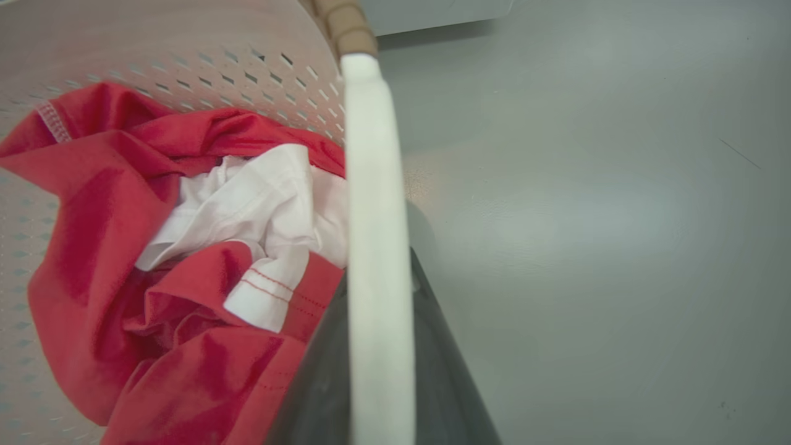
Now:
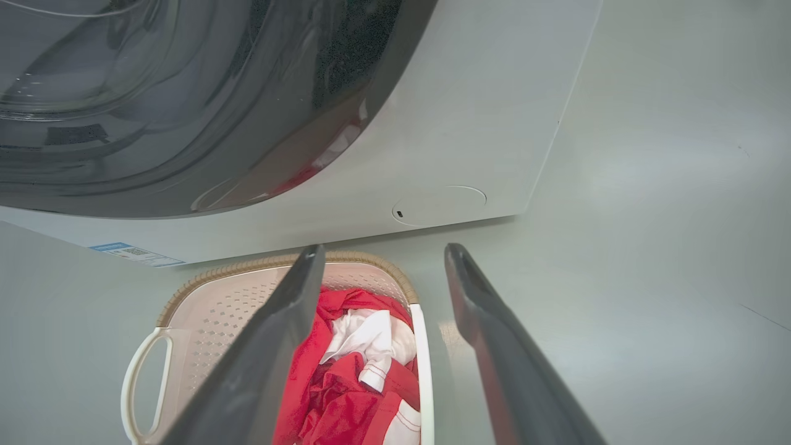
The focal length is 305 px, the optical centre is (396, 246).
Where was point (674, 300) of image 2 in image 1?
[686, 103]
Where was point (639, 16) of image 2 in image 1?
out of view
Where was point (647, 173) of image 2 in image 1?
out of view
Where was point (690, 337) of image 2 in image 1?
[694, 146]
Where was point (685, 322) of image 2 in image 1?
[692, 129]
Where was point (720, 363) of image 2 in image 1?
[718, 175]
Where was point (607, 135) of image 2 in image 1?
out of view
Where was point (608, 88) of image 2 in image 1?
out of view
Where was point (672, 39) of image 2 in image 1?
out of view
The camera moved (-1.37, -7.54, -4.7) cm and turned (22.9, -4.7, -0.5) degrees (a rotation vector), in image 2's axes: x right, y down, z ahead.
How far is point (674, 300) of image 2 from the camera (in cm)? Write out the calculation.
In image 1: (686, 103)
Lens distortion: too large to triangulate
Depth ≈ 31.7 cm
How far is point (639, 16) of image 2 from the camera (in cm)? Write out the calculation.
In image 1: out of view, so can't triangulate
Depth ≈ 45.4 cm
